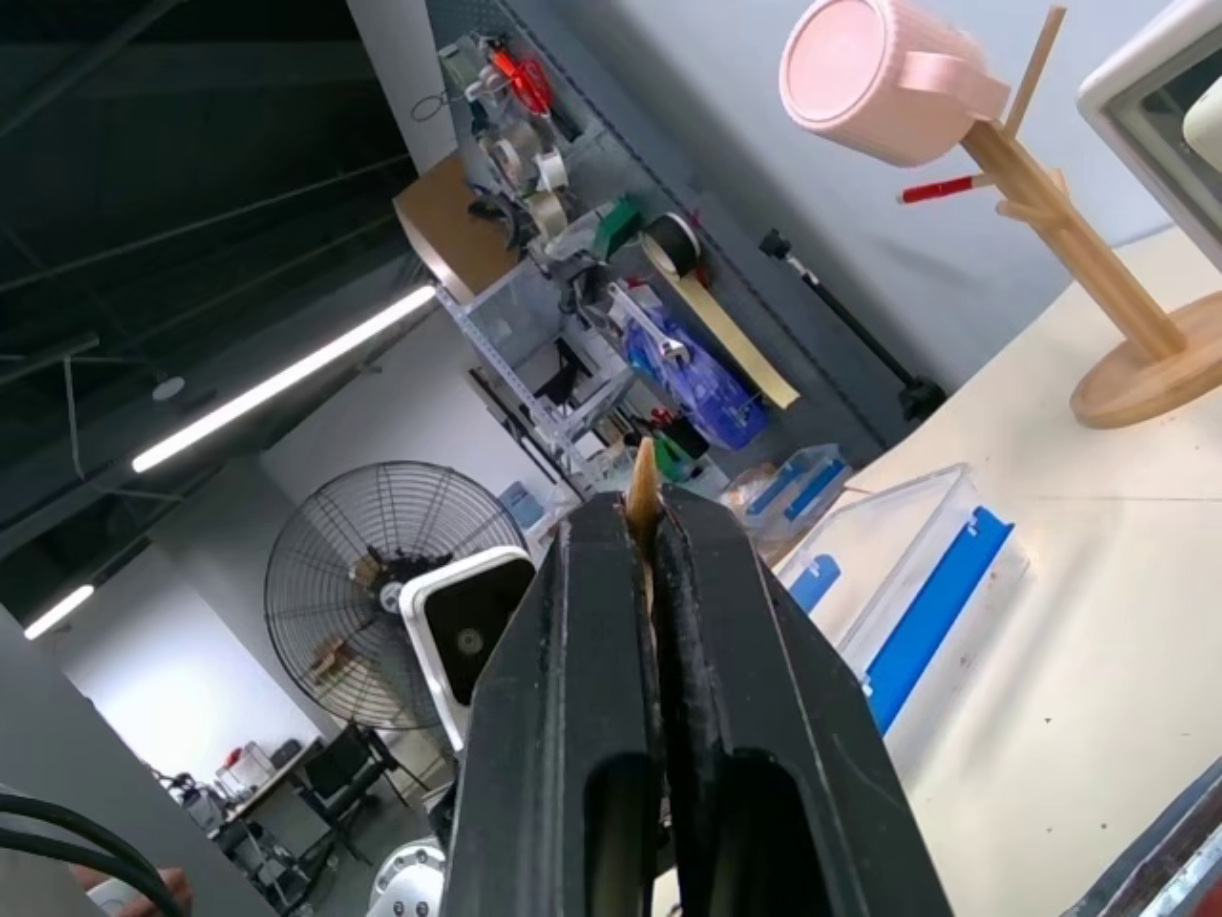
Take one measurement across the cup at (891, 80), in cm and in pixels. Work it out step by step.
Physical size ~ 12.7 cm
Opposite edges: (789, 37), (986, 120)
Apparent size = sqrt((986 - 789)**2 + (120 - 37)**2) = 214 px
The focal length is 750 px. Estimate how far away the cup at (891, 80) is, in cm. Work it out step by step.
Depth = focal length * physical size / apparent size = 750 * 12.7 / 214 = 44.5 cm
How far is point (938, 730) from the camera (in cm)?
37.0
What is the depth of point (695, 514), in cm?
8.4
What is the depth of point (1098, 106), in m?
0.313
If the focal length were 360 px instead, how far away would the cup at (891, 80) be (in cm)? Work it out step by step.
Depth = focal length * physical size / apparent size = 360 * 12.7 / 214 = 21.4 cm
